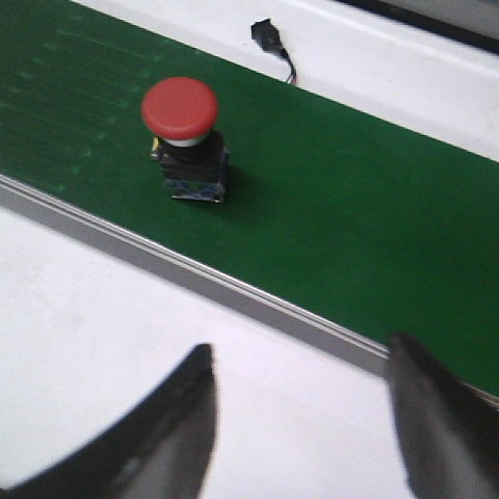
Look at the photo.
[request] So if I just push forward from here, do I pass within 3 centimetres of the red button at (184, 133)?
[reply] No
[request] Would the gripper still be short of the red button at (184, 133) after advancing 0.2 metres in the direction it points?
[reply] No
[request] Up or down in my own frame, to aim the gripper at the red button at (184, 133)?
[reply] Up
